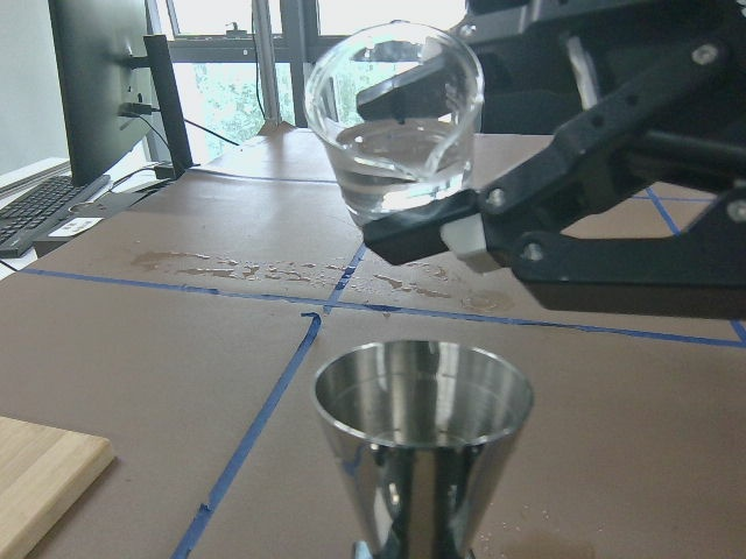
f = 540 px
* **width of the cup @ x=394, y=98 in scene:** 47 mm
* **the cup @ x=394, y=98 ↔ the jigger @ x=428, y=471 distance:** 111 mm
